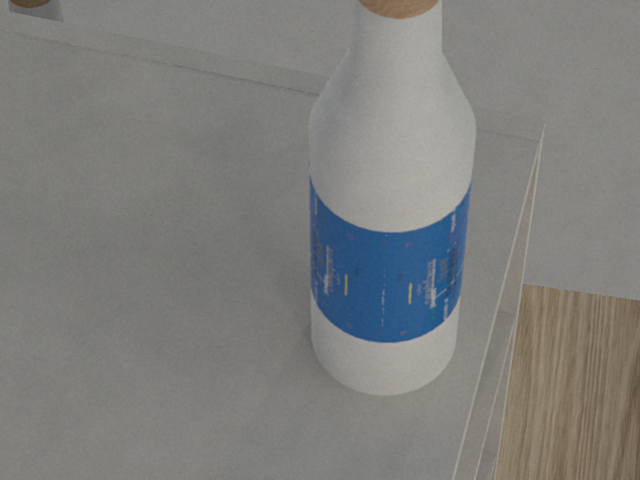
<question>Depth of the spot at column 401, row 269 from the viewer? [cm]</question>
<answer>Approx. 76.5 centimeters</answer>
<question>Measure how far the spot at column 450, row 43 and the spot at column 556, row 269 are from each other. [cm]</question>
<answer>Approx. 37.3 centimeters</answer>
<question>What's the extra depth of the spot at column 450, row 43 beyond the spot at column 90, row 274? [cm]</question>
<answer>Approx. 182.0 centimeters</answer>
